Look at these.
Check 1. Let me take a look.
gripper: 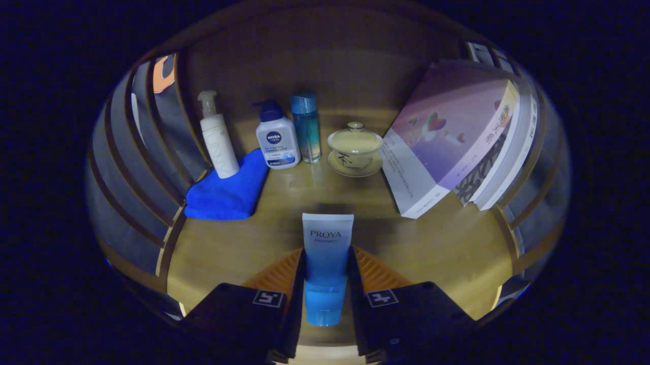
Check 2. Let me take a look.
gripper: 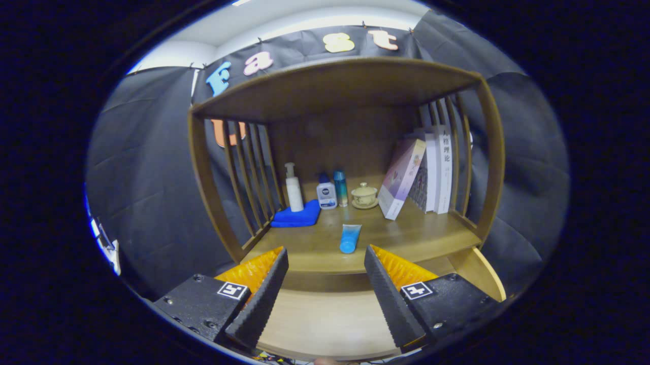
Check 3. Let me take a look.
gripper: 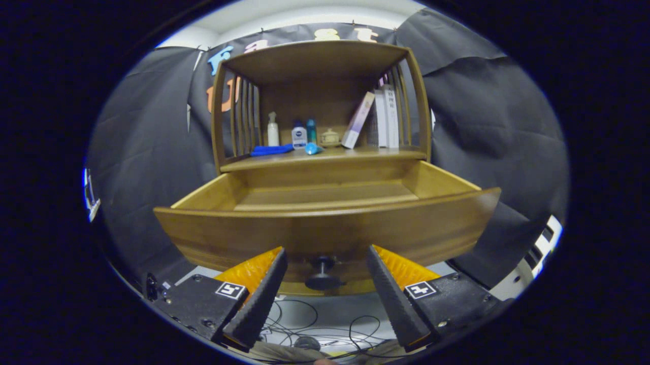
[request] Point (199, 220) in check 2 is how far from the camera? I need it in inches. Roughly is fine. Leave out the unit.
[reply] 31
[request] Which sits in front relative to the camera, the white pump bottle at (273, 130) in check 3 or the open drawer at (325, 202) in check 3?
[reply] open drawer
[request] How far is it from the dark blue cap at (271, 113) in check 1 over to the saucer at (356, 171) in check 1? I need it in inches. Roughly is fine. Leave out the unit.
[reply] 6
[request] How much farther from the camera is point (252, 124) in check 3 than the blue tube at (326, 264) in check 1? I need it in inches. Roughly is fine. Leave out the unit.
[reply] 17
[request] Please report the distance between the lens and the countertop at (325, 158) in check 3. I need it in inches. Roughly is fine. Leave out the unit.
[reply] 14
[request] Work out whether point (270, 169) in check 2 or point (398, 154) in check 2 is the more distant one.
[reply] point (270, 169) in check 2
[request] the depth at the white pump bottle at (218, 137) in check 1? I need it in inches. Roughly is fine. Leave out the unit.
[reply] 8
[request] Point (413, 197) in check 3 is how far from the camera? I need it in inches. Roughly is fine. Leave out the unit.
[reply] 15
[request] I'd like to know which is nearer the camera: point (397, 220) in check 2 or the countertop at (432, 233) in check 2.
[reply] countertop at (432, 233) in check 2
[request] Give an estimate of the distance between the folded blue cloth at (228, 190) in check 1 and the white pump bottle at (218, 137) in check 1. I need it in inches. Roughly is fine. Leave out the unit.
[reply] 4
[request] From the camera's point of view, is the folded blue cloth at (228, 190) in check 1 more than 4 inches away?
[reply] yes
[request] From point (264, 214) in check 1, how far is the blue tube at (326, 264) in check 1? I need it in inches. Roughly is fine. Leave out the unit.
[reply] 4
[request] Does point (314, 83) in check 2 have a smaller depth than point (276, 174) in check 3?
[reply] yes
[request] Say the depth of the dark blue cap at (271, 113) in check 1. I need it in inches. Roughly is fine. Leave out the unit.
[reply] 7
